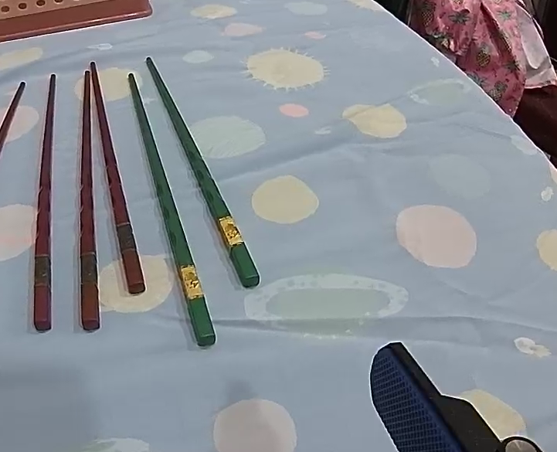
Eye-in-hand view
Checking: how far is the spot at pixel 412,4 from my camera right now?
984 millimetres

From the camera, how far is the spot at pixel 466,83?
381 millimetres

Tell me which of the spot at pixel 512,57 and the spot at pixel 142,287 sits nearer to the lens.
the spot at pixel 142,287

